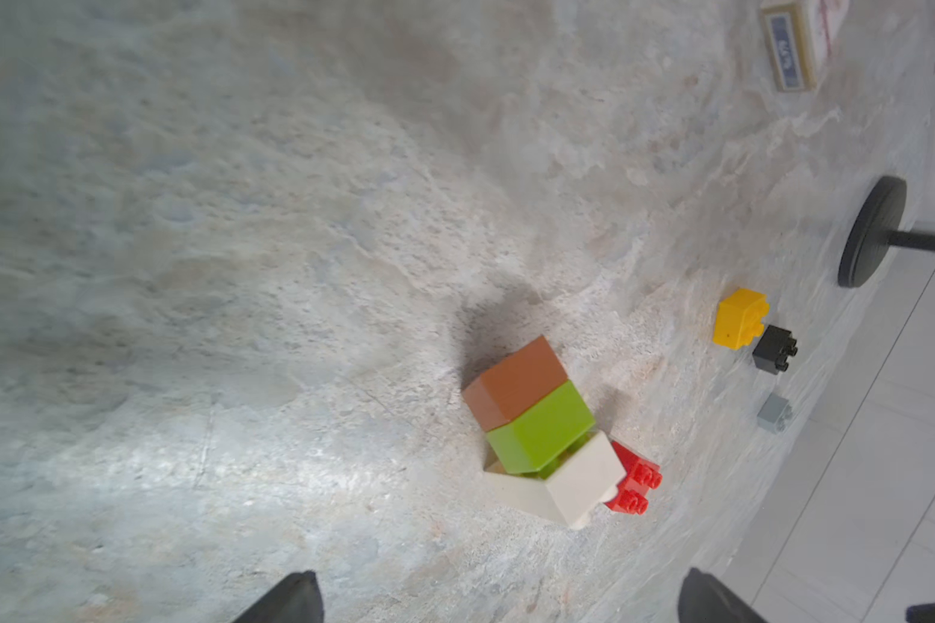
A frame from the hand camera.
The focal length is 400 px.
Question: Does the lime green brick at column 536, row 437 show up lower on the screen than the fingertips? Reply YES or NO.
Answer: NO

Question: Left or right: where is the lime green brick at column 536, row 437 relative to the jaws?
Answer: right

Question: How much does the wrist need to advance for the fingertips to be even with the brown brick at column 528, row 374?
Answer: 6.6 centimetres

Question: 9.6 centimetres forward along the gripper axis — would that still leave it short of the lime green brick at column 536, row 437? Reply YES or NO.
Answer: NO

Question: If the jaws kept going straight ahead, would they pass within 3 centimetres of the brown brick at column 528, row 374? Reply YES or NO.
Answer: YES

